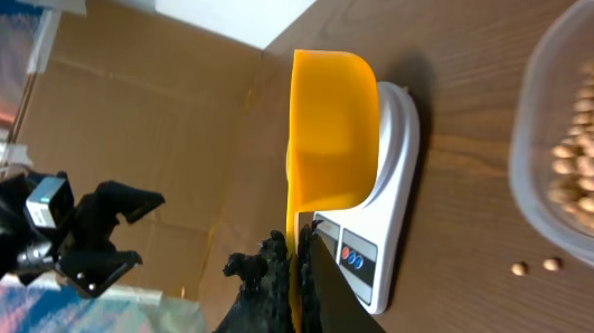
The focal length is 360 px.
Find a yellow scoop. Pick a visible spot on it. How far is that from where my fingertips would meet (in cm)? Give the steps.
Where the fingertips would meet: at (282, 269), depth ≈ 9.5 cm
Yellow scoop: at (332, 159), depth ≈ 10.2 cm
Ahead = object depth − fingertip depth = 10.2 − 9.5 = 0.7 cm
Right of the fingertips ≈ 1.4 cm
Down from the fingertips ≈ -2.9 cm
Straight-line distance = √(ahead² + right² + down²) = √(0.7² + 1.4² + (-2.9)²) = 3.3 cm
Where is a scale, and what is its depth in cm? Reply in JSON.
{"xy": [359, 229], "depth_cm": 35.5}
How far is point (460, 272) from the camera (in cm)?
26.2
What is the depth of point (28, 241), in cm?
43.2
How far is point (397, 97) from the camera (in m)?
0.348
